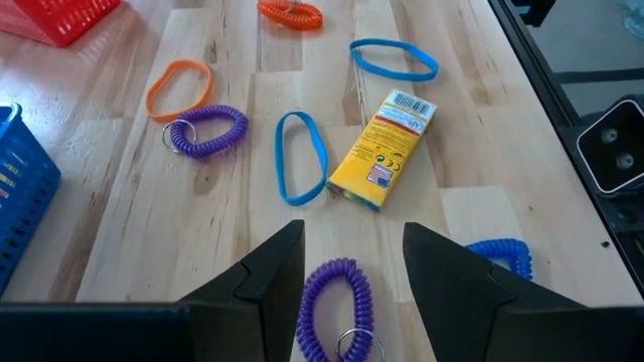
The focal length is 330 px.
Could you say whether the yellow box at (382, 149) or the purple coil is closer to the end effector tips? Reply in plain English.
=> Between the yellow box and the purple coil, my fingertips are closest to the purple coil.
